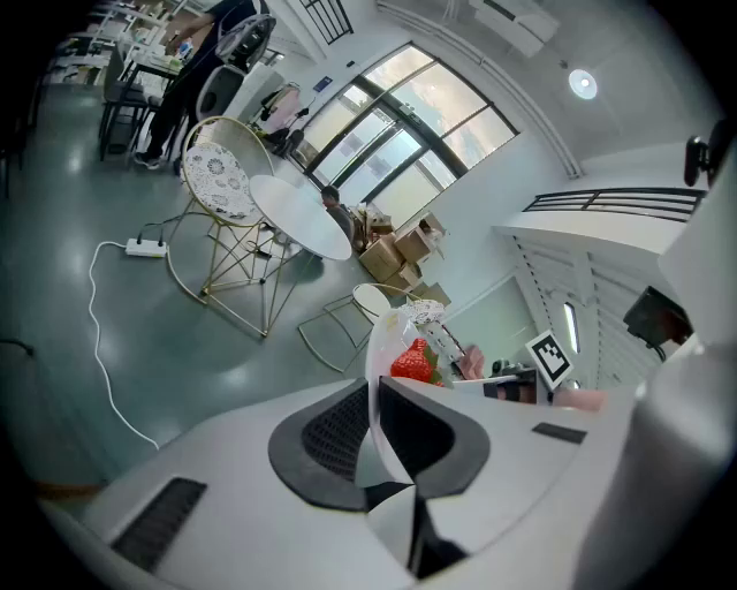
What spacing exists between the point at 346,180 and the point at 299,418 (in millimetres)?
4433

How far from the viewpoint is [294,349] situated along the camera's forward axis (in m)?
0.98

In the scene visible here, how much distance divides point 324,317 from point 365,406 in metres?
1.33

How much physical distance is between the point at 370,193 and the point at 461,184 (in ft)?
6.37

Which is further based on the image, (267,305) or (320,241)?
(267,305)

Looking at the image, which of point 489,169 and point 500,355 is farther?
point 500,355

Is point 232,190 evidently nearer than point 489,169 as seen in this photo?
Yes

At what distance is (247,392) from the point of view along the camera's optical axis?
62.7 centimetres

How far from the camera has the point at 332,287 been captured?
174.2cm

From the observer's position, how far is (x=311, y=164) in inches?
136.54

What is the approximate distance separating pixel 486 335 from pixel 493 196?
3.28 meters

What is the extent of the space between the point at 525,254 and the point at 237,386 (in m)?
4.83

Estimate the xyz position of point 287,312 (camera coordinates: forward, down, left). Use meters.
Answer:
(1.110, 0.122, 0.557)

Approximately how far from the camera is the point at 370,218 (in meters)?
3.06

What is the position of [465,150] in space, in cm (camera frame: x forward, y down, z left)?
(283.8, -313.1, -207.7)

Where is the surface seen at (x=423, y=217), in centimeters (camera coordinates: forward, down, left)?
(279.3, -134.3, -92.3)

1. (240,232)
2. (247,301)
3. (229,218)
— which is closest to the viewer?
(229,218)

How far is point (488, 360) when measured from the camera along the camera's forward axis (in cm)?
409.8

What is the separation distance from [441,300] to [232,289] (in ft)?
12.36

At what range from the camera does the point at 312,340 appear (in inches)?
44.75

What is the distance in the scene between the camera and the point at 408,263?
285.1 cm

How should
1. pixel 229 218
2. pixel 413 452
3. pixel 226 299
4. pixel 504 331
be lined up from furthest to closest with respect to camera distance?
pixel 504 331 > pixel 226 299 > pixel 229 218 > pixel 413 452

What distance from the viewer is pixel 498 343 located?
390.3 cm
